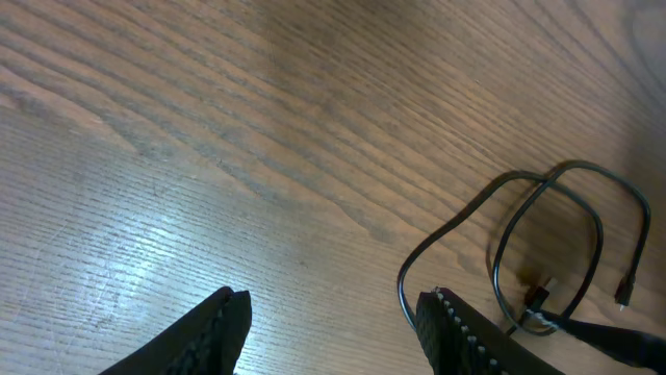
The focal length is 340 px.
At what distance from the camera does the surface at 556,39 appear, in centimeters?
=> 26.0 centimeters.
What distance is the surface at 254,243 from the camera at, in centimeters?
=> 22.6 centimeters.
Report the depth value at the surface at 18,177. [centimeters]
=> 18.5 centimeters.
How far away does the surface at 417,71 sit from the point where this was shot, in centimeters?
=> 23.5 centimeters.
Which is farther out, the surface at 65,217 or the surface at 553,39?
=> The surface at 553,39.
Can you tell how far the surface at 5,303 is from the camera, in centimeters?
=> 19.4 centimeters.
